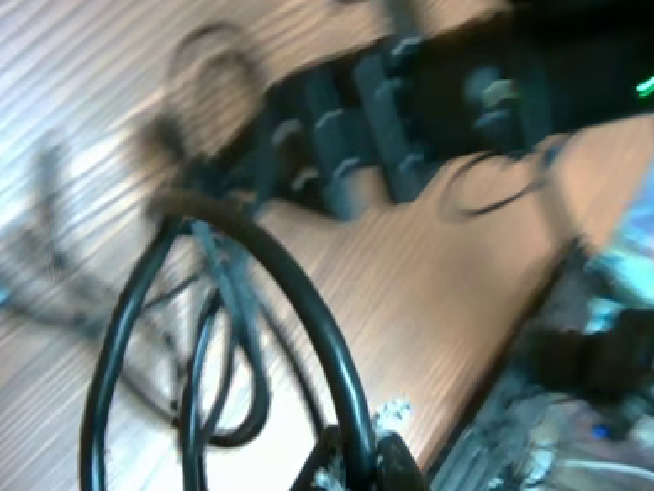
<question>Need depth of point column 46, row 268 from the camera.</question>
<answer>I'd say 13.2 inches.</answer>
<question>Along the viewing direction, how far away is point column 163, row 14?</question>
<answer>Maybe 14.9 inches.</answer>
<question>If you measured straight from point column 163, row 14 to point column 46, row 205 with a ruler, what would you get?</question>
<answer>My estimate is 5.9 inches.</answer>
<question>Give me the range from the camera to point column 355, row 42.</question>
<answer>I'd say 18.0 inches.</answer>
